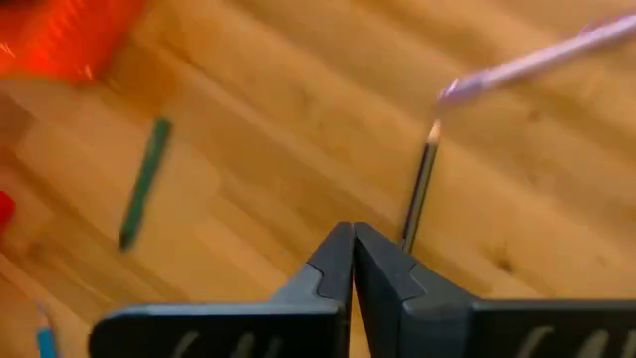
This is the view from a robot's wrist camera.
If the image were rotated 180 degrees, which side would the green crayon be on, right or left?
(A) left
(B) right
B
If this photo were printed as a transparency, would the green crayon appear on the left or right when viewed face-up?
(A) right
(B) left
B
